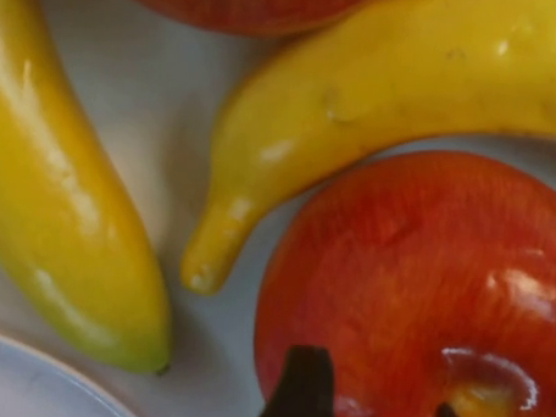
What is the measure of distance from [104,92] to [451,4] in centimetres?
8.8

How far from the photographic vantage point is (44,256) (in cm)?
16.5

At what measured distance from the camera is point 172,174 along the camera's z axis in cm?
19.5

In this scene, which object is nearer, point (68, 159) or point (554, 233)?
point (554, 233)

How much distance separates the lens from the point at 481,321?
0.419ft

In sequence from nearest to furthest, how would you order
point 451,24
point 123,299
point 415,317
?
point 415,317 → point 451,24 → point 123,299

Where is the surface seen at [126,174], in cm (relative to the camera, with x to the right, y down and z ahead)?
(-4.0, -0.9, 19.5)

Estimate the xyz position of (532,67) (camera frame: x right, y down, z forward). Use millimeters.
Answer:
(50, -28, 149)

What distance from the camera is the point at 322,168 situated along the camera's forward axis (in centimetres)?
16.3

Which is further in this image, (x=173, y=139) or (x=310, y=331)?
(x=173, y=139)

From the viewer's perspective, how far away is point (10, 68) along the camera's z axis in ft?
0.52

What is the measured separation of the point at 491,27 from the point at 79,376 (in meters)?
0.14

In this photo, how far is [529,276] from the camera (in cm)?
12.8

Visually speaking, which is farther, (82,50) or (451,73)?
(82,50)

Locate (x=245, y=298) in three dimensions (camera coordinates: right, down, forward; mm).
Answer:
(-9, 25, 203)

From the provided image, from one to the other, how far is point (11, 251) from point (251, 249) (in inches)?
2.45

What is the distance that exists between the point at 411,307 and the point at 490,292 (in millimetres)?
14

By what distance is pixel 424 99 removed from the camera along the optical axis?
15.3 centimetres

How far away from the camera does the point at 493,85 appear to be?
151 mm

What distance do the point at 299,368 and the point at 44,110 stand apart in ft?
0.30

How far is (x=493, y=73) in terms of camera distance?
0.15 metres

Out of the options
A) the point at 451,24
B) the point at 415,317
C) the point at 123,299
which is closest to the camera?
the point at 415,317

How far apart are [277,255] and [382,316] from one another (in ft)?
0.10
